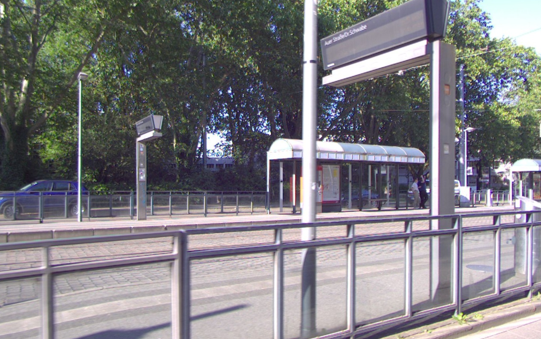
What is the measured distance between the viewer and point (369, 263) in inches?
232

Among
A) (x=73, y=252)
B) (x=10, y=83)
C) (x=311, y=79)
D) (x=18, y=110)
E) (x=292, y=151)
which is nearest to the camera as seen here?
(x=311, y=79)

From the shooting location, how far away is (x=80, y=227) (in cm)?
986

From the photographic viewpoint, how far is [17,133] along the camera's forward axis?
21743 millimetres

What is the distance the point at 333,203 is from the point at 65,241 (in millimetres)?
12375

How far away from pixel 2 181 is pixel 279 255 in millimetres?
19978

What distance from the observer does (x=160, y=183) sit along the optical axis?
2677 centimetres

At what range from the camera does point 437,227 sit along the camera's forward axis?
3.84 meters

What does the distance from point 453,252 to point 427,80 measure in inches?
67.6

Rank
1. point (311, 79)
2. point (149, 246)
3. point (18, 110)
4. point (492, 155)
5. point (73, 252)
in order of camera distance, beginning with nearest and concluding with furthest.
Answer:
point (311, 79) → point (73, 252) → point (149, 246) → point (18, 110) → point (492, 155)

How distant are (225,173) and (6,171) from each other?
15.4 metres

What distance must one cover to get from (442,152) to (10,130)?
23.8 meters

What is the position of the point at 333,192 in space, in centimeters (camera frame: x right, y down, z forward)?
(293, 106, 1879)

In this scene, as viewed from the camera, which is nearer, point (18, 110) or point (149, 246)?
point (149, 246)

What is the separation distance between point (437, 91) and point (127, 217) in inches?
457

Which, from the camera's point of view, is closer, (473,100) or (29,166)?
(29,166)

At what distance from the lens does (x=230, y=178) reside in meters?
31.0

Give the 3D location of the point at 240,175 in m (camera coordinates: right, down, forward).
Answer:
(-2.42, 0.51, 30.78)

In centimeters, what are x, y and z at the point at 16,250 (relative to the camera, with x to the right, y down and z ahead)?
(-570, 174, 828)

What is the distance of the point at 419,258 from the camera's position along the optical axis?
6547mm

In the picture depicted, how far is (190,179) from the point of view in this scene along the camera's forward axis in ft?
89.8

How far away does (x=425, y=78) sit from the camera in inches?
170

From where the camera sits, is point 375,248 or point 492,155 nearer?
point 375,248
